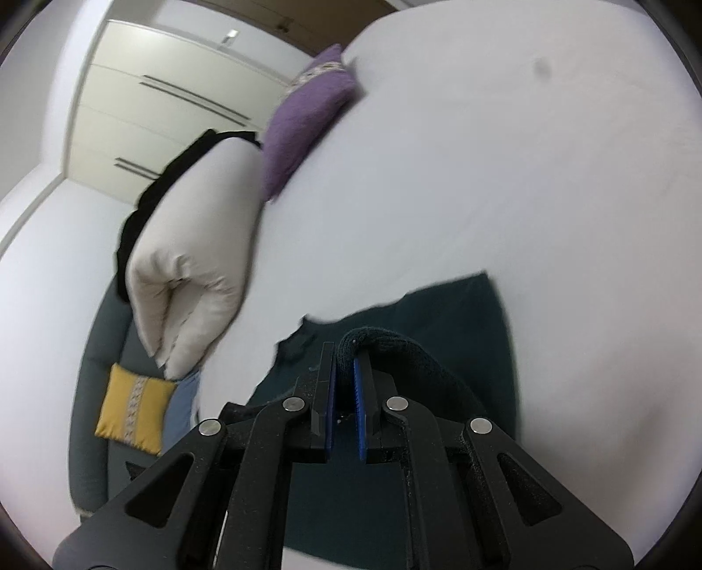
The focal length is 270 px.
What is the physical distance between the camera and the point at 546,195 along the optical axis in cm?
17.2

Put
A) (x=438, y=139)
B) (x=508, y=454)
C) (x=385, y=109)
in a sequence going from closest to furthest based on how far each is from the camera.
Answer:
1. (x=508, y=454)
2. (x=438, y=139)
3. (x=385, y=109)

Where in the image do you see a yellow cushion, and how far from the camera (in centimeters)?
(132,412), 92.7 centimeters

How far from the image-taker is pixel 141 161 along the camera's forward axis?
163.9 centimetres

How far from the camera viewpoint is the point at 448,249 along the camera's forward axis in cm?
24.0

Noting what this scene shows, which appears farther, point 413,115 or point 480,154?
point 413,115

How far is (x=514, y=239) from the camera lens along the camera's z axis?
18.8 cm

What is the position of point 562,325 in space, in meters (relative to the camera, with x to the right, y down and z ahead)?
(0.145, 0.029, 0.139)

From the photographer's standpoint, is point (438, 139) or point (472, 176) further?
point (438, 139)

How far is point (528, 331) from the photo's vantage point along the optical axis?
159mm

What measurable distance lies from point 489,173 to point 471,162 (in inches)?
1.20

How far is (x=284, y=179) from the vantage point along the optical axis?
739 mm

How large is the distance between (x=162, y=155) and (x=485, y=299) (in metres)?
2.500

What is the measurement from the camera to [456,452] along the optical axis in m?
0.064

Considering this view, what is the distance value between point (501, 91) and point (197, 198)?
755mm

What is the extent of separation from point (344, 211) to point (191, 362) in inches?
31.20

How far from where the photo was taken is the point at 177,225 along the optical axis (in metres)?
0.590

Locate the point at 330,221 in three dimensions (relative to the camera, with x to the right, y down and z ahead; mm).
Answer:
(-28, -104, 449)
